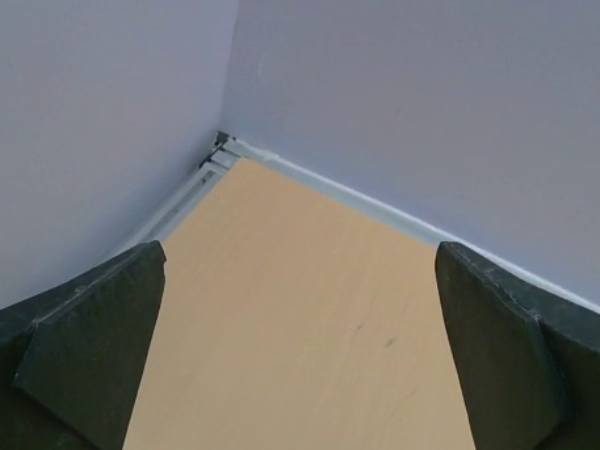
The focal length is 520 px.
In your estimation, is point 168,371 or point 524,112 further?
point 524,112

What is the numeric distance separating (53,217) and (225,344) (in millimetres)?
183

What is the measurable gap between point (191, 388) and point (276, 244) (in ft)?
0.614

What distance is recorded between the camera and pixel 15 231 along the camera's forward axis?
39.4 cm

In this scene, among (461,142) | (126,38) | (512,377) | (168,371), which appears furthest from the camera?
(461,142)

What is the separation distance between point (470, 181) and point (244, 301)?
29.6 cm

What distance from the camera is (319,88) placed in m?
0.597

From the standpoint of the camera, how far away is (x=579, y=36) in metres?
0.447

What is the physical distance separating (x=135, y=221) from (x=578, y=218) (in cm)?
50.0

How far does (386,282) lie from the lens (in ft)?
1.866

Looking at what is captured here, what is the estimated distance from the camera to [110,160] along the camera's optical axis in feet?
1.555

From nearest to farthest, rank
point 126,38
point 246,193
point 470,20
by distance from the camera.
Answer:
point 126,38 → point 470,20 → point 246,193

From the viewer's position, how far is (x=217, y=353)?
0.463m

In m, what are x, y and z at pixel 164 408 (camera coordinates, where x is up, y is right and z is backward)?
(-0.146, -0.107, -0.421)

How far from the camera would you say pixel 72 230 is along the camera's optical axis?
0.471 m

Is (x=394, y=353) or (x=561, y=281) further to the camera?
(x=561, y=281)

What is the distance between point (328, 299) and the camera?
53.4cm

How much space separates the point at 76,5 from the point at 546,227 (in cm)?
52.9

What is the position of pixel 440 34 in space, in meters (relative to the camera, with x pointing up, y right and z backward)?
(0.190, 0.141, -0.498)

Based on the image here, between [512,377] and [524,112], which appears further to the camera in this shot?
[524,112]

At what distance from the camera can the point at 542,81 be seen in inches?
19.15

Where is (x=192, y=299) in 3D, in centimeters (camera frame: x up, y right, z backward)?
(-7.1, -10.2, -49.7)

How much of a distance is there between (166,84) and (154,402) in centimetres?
29.2
